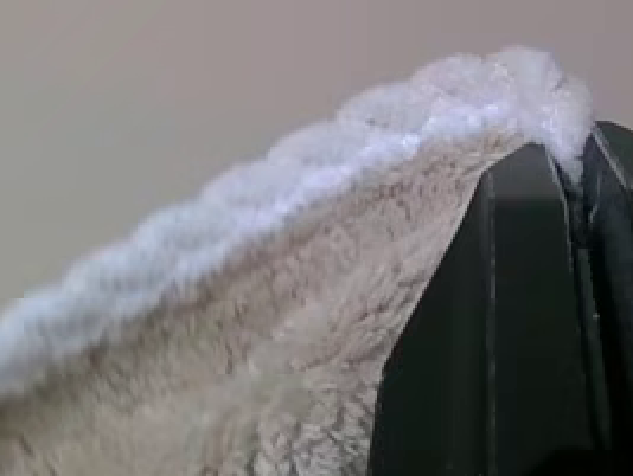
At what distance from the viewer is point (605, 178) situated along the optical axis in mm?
83

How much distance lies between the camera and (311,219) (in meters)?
0.11

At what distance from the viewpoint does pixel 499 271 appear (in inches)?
2.83

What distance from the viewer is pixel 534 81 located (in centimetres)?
10.1

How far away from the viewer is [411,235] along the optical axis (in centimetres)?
10.9

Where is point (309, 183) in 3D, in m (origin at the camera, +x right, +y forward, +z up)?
(-0.001, 0.113, 0.007)

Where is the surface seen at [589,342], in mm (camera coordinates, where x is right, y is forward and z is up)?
(21, 71, -8)

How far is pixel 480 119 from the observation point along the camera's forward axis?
102 mm

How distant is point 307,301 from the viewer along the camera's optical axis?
111 millimetres

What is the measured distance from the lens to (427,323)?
2.84 inches

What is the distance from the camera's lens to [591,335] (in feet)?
0.24
